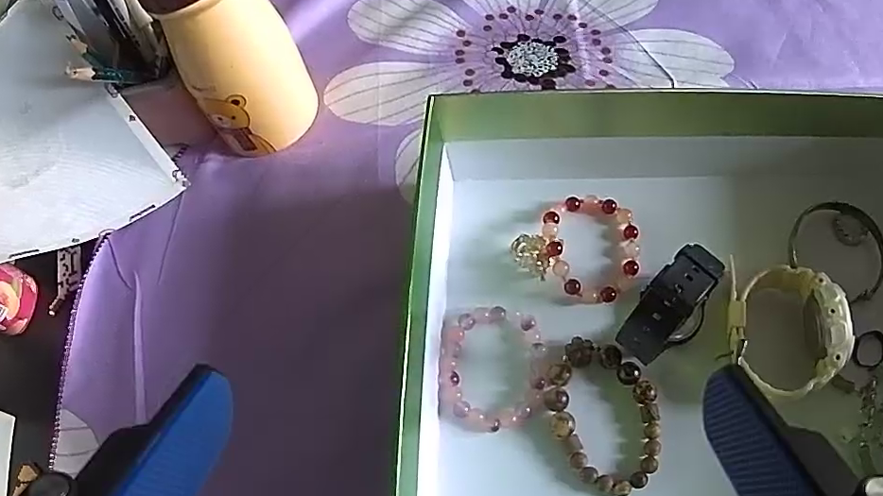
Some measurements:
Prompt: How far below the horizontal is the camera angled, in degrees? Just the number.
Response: 63

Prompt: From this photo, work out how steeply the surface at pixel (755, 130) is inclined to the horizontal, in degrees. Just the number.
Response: 88

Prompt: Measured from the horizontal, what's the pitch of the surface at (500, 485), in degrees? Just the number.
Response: 1

